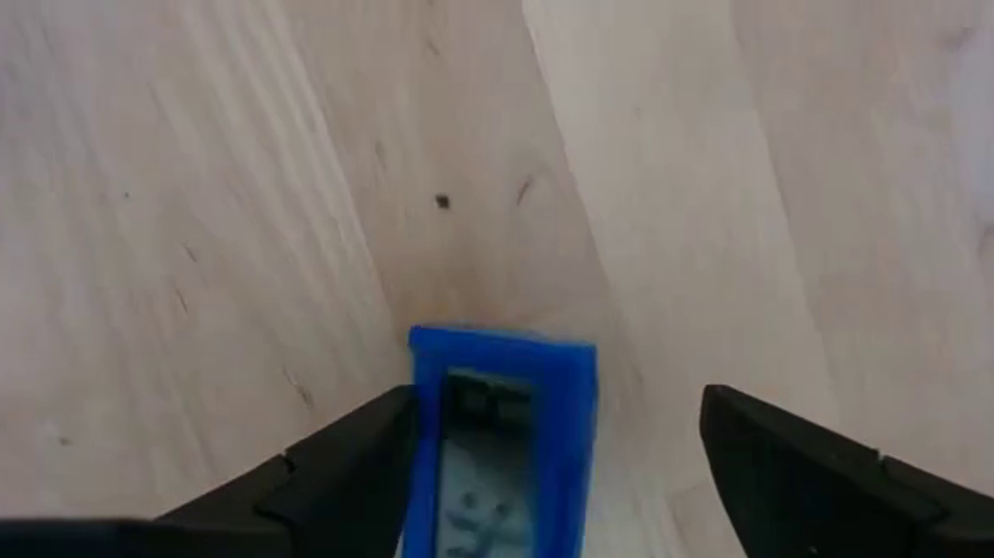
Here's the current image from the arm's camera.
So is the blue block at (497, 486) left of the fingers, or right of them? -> left
